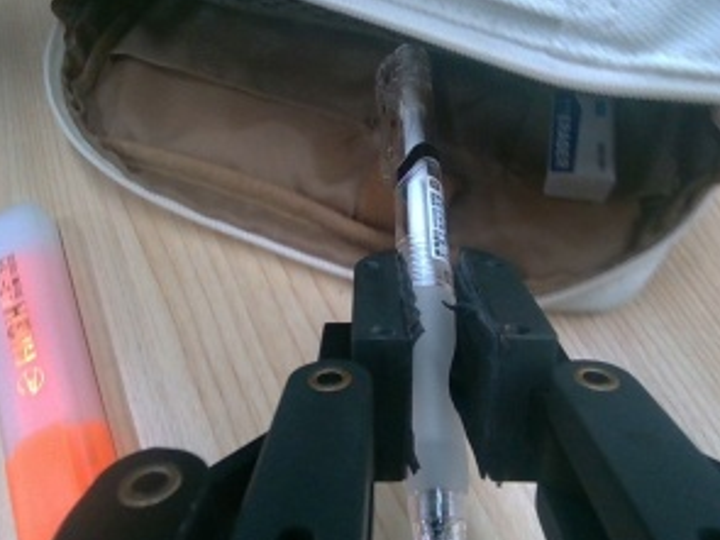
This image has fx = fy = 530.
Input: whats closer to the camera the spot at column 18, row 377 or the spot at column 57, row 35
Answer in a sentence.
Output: Of the spot at column 57, row 35 and the spot at column 18, row 377, the one nearer the lens is the spot at column 18, row 377.
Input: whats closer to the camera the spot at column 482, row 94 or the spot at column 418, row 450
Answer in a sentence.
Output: Of the spot at column 418, row 450 and the spot at column 482, row 94, the one nearer the lens is the spot at column 418, row 450.
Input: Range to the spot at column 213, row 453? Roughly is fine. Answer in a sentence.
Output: From where the picture was taken, the spot at column 213, row 453 is about 6 inches away.
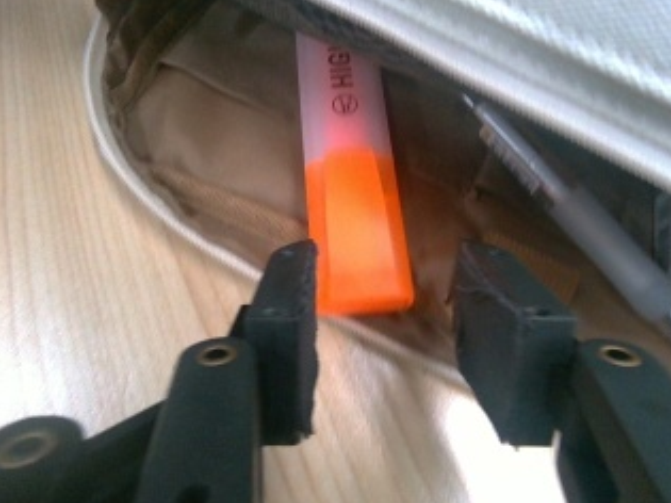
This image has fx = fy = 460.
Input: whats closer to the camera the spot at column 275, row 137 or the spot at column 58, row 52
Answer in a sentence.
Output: Of the spot at column 58, row 52 and the spot at column 275, row 137, the one nearer the lens is the spot at column 275, row 137.
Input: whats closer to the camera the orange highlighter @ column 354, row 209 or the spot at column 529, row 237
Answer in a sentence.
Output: Of the spot at column 529, row 237 and the orange highlighter @ column 354, row 209, the one nearer the lens is the orange highlighter @ column 354, row 209.
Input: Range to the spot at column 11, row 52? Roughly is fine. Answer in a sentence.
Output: From where the picture was taken, the spot at column 11, row 52 is about 7 inches away.
